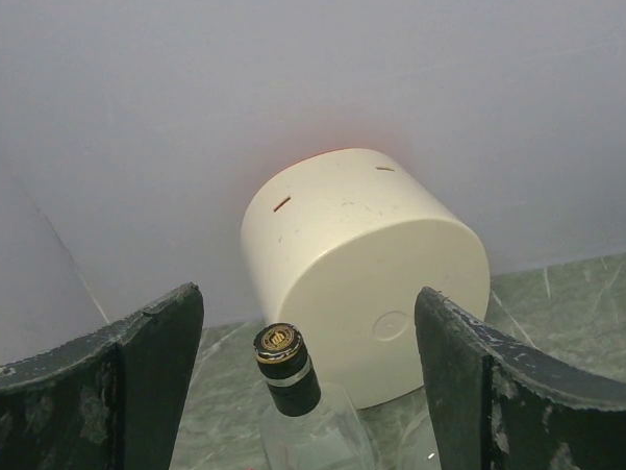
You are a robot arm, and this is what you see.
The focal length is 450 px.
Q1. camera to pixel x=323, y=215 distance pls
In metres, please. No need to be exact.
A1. approximately 0.41 m

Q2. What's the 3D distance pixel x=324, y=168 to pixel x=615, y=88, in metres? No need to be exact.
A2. approximately 0.36 m

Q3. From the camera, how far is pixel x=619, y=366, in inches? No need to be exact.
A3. approximately 19 in

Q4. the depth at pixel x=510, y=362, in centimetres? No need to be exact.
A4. approximately 8 cm

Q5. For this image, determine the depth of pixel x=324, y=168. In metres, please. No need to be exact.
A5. approximately 0.48 m

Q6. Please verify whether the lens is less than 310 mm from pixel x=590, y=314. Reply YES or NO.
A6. NO

